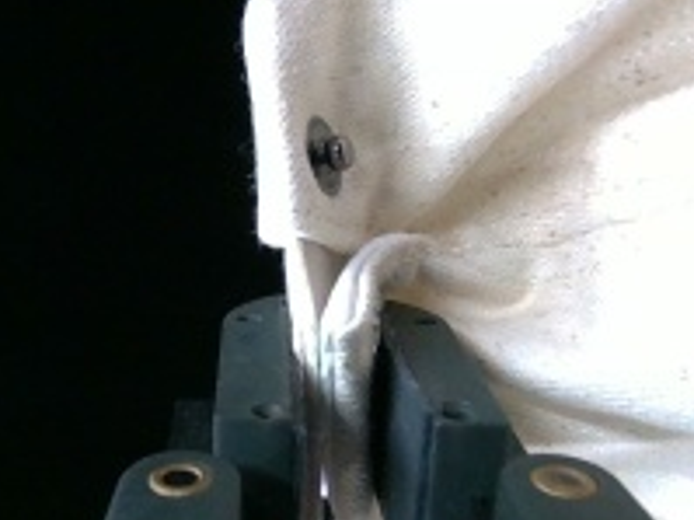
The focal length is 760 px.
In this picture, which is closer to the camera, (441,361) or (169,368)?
(441,361)

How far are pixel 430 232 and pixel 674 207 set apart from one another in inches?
1.44

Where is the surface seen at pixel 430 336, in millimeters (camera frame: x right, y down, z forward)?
(10, 9, 93)

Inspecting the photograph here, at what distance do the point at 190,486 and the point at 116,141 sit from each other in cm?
101.7

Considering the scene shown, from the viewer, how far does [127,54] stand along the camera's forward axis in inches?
39.86

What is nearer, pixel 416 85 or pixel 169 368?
pixel 416 85

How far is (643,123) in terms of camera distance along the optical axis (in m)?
0.11

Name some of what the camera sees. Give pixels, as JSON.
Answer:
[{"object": "metal snap", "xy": [329, 155]}]

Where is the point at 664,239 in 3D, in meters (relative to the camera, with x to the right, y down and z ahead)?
(0.047, -0.003, 0.119)

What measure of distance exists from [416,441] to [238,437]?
0.060 feet

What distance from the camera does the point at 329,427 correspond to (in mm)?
90

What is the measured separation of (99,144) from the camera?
1.01m

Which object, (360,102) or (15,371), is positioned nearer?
(360,102)

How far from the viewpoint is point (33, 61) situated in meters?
0.96

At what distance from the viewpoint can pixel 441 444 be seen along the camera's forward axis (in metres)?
0.07

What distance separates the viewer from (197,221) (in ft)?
3.56

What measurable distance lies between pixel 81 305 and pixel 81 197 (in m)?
0.15

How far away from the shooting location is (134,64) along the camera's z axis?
3.342 ft
